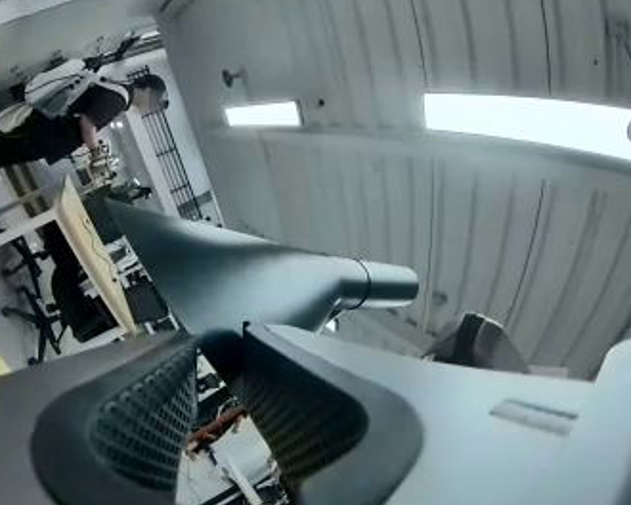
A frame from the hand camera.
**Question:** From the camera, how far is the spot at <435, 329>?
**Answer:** 294.7 cm

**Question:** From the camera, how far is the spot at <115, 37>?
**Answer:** 188.2 cm

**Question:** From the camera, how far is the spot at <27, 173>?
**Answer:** 218.2 cm

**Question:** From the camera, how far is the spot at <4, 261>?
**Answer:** 138.1 cm

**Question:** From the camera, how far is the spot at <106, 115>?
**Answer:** 123.2 cm

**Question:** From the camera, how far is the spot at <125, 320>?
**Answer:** 160.5 cm

